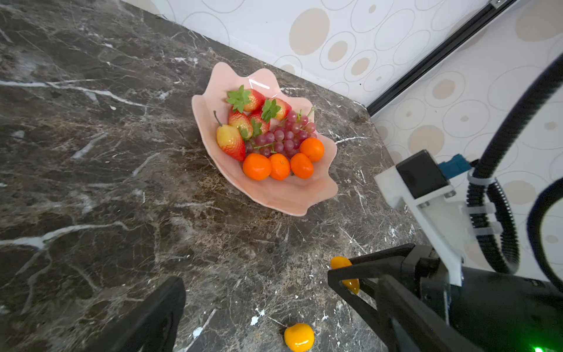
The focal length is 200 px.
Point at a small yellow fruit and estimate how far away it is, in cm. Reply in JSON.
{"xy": [300, 334], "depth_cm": 23.6}
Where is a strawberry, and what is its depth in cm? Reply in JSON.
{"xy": [229, 140], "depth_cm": 26.3}
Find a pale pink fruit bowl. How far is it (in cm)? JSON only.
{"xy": [292, 194], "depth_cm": 31.0}
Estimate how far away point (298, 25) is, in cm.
46.8
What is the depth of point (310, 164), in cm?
33.1
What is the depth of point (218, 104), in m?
0.302
